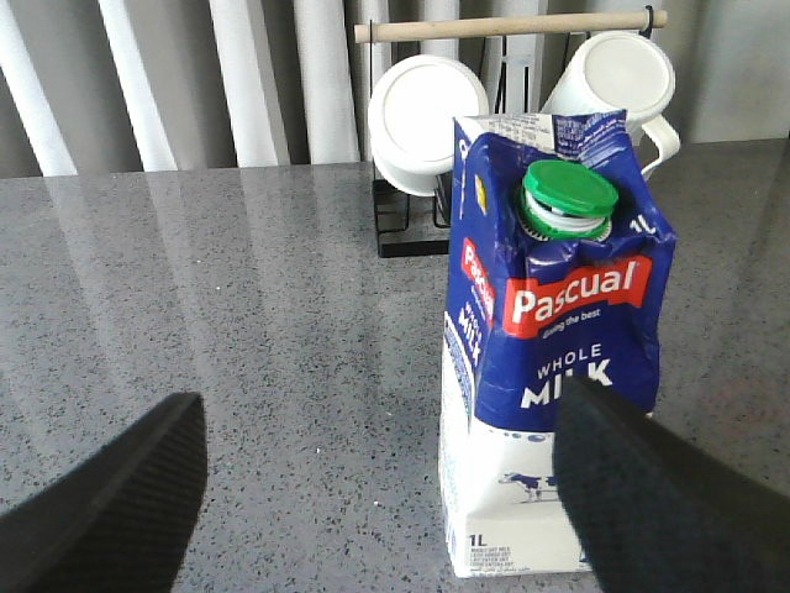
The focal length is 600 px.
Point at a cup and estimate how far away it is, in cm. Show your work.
Position in the image: (619, 71)
Opposite edges: (572, 60), (665, 120)
Apparent size = sqrt((665 - 572)**2 + (120 - 60)**2) = 111 px
True size ~ 7.9 cm
Distance from the camera = focal length * true size / apparent size = 600 * 7.9 / 111 = 42.7 cm
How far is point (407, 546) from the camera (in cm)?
30.1
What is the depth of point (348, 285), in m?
0.49
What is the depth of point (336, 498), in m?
0.33
